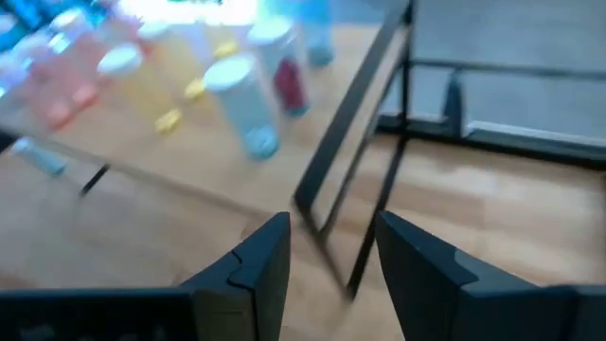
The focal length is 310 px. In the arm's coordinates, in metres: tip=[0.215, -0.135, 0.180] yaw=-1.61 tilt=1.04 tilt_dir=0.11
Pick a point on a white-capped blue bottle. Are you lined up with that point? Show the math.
White-capped blue bottle: at (230, 80)
Going straight down, the gripper lands at: (375, 330)
Offset right in the image ≈ -0.048 m
Offset up in the image ≈ 0.079 m
Image right, in the arm's axes = (cos(yaw), sin(yaw)) = (cos(-1.61), sin(-1.61)) = (-0.039, -0.999)
Image up, in the arm's axes = (-sin(yaw), cos(yaw)) = (0.999, -0.039)
Move = offset right * image right + offset up * image up = -0.048 * (-0.039, -0.999) + 0.079 * (0.999, -0.039) = (0.081, 0.045) m
Goal = tip + move = (0.215, -0.135) + (0.081, 0.045) = (0.296, -0.090) m
Distance to move = sqrt(0.081^2 + 0.045^2) = 0.093 m
Lined up (within 0.02 m)? 0.093 >= 0.02, so no
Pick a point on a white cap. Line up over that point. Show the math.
White cap: at (120, 62)
Going straight down, the gripper lands at: (375, 330)
Offset right in the image ≈ -0.131 m
Offset up in the image ≈ 0.121 m
Image right, in the arm's axes = (cos(yaw), sin(yaw)) = (cos(-1.61), sin(-1.61)) = (-0.039, -0.999)
Image up, in the arm's axes = (-sin(yaw), cos(yaw)) = (0.999, -0.039)
Move = offset right * image right + offset up * image up = -0.131 * (-0.039, -0.999) + 0.121 * (0.999, -0.039) = (0.126, 0.126) m
Goal = tip + move = (0.215, -0.135) + (0.126, 0.126) = (0.341, -0.009) m
Distance to move = sqrt(0.126^2 + 0.126^2) = 0.178 m
Lined up before moving (within 0.02 m)? 0.178 >= 0.02, so no
